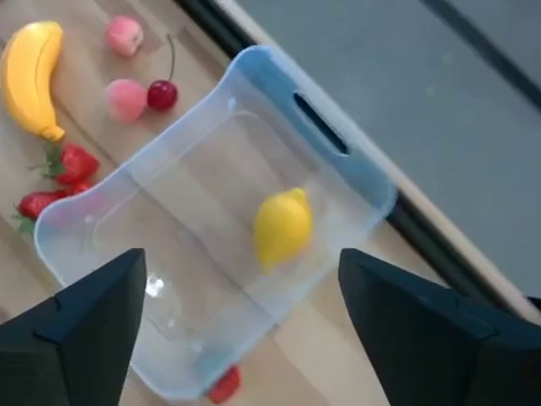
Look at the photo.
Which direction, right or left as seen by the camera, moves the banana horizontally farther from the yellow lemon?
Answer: left
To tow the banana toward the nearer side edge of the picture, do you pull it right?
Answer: no
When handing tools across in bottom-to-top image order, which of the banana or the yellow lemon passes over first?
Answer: the yellow lemon
